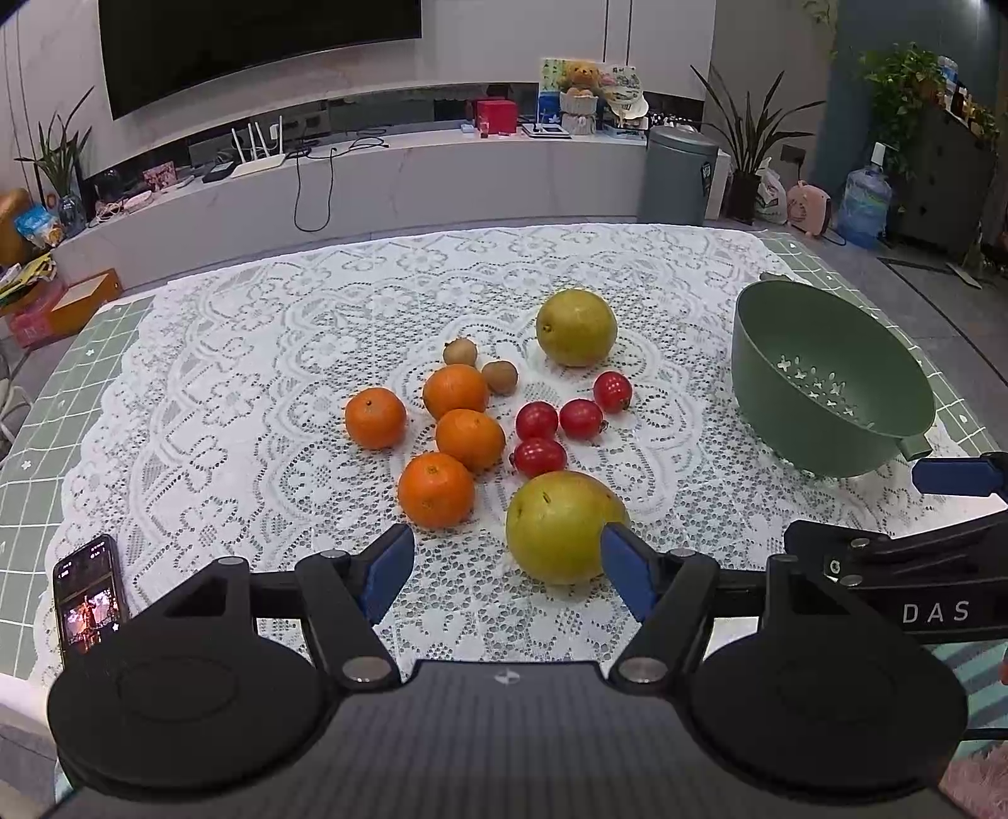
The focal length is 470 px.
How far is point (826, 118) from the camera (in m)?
1.573
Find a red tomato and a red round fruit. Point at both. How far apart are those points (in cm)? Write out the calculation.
Red tomato: at (537, 456), depth: about 29.7 cm
Red round fruit: at (537, 419), depth: about 31.8 cm
Difference across the image: about 2.4 cm
Depth difference = 31.8 - 29.7 = 2.1 cm
Distance = sqrt(difference across the image^2 + depth difference^2) = sqrt(2.4^2 + 2.1^2) = 3.2 cm
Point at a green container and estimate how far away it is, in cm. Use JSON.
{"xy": [827, 385], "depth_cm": 38.4}
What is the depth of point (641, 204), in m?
1.540
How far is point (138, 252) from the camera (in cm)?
128.1
